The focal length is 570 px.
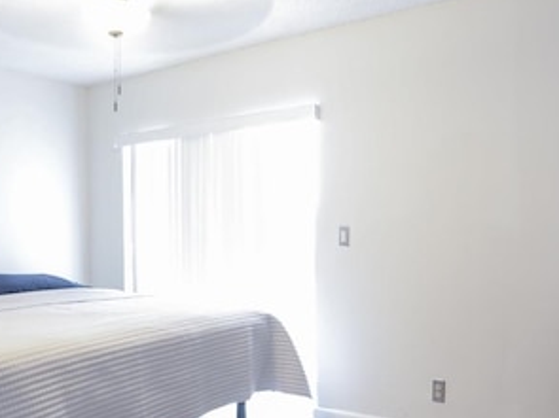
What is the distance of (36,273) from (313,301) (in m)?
2.19

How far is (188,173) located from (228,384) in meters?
1.80

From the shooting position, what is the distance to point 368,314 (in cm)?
322

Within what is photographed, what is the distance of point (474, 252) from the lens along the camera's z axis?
2902 millimetres

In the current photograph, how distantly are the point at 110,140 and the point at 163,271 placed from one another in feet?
3.82

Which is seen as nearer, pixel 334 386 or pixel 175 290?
pixel 334 386

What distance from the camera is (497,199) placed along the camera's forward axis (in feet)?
9.37

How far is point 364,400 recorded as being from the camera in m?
3.20

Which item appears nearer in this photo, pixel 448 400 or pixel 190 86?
pixel 448 400

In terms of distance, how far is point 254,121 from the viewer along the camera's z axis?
12.0 feet

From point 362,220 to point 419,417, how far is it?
1.11 meters

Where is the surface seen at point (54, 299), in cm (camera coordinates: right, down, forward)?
(-131, 53, 329)

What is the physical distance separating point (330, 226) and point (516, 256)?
104 centimetres

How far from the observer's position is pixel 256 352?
290cm

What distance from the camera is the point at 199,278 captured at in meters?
3.99

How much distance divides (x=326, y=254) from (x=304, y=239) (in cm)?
20

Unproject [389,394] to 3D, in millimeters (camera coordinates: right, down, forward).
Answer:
(603, 1025, 3117)

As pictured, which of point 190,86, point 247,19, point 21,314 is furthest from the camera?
point 190,86

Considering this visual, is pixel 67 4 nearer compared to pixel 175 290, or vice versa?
pixel 67 4

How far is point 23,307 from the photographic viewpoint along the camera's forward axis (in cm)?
298

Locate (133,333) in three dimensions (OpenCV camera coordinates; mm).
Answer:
(-607, 523, 2357)

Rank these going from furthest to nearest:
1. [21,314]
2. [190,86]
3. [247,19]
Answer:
[190,86] → [247,19] → [21,314]

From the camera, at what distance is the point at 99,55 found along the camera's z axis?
12.8 feet
